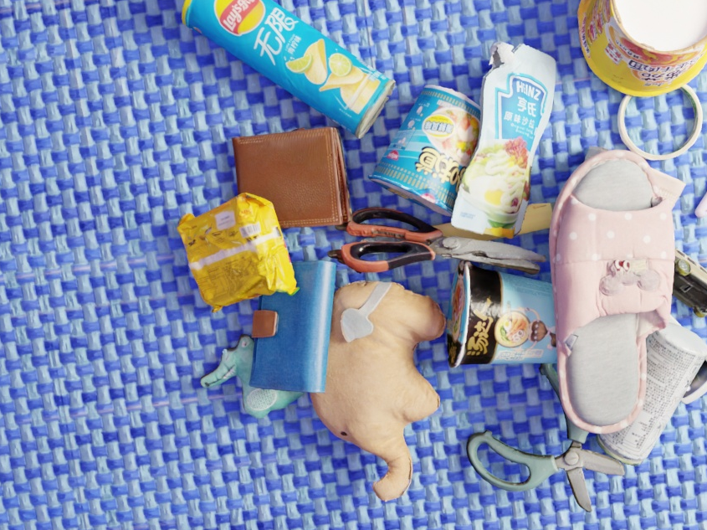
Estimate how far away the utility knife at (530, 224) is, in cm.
81.2
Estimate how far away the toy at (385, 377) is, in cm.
80.0
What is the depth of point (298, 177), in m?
0.780
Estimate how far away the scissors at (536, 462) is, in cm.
81.0
